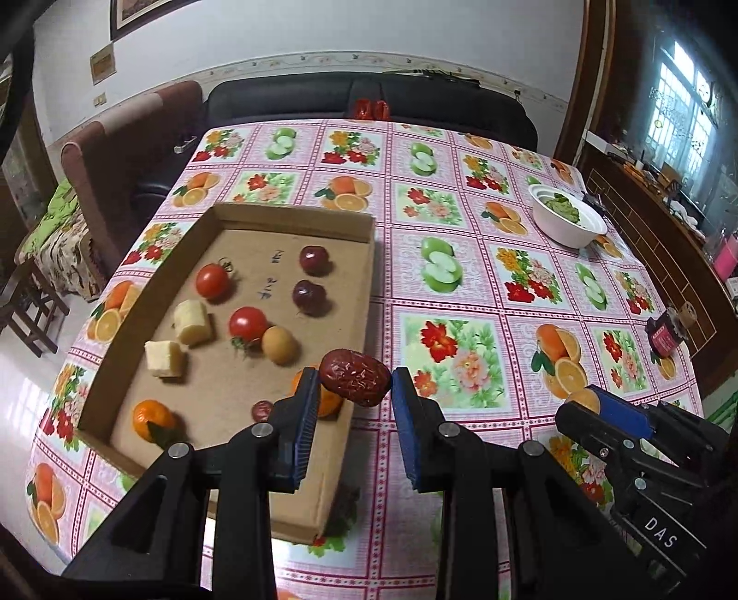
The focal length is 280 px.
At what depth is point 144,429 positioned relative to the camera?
0.143 m

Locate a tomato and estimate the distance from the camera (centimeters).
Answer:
(212, 282), 24.2 centimeters

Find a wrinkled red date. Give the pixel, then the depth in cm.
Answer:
(354, 377), 11.4 cm

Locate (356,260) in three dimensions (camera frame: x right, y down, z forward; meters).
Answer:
(0.002, -0.046, 0.305)

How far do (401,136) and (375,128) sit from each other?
51mm

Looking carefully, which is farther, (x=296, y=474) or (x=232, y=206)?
(x=232, y=206)

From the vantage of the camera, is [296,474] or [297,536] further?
[297,536]

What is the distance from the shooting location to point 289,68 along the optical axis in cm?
118.9

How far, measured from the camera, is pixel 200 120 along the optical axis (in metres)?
1.210

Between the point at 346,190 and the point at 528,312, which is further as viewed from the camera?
the point at 346,190

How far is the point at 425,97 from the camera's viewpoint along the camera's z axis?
1130 millimetres

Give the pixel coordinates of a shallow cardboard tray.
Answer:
[365,277]

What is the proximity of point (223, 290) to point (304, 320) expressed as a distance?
3.38 inches

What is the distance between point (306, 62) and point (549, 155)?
5.119ft

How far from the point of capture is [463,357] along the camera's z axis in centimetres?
23.7

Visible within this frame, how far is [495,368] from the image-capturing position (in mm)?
229

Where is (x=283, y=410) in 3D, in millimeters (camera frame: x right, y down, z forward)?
(-24, 37, 90)

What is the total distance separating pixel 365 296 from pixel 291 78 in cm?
152.8

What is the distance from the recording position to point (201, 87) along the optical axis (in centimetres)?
121.7

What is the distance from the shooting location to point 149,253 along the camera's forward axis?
29.9cm

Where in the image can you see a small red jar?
(664, 333)
